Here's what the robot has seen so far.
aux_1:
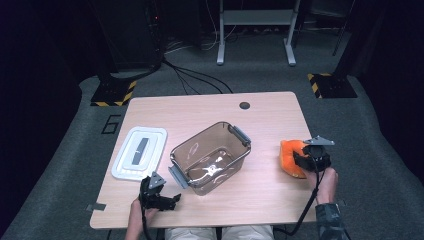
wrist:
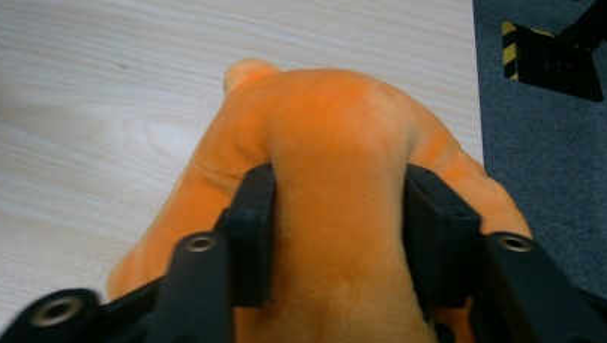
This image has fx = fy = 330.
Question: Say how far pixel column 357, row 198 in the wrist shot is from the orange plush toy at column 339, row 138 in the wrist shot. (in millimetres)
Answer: 17 millimetres

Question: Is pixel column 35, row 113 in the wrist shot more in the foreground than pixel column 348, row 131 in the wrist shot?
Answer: nope

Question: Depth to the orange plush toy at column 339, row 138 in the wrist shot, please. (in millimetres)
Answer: 87 millimetres

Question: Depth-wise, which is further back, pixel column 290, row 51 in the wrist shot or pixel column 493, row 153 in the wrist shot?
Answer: pixel column 493, row 153 in the wrist shot

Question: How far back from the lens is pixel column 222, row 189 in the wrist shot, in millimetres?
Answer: 115 millimetres

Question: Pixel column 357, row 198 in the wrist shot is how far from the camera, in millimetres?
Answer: 84 millimetres

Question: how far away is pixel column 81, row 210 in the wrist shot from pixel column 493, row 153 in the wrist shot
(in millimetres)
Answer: 1123 millimetres

